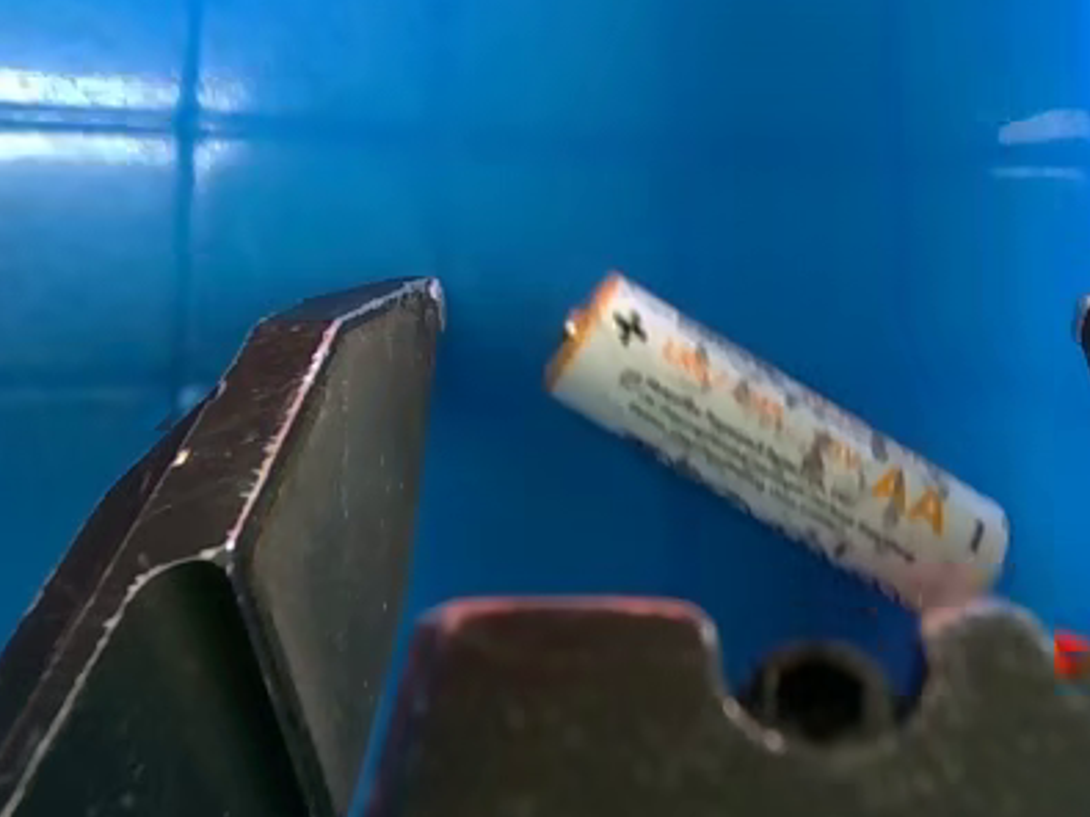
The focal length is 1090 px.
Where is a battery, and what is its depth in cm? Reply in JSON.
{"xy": [776, 467], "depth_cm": 10.5}
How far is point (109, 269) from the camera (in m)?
0.108
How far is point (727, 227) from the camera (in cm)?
12.2
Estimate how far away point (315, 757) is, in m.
0.066
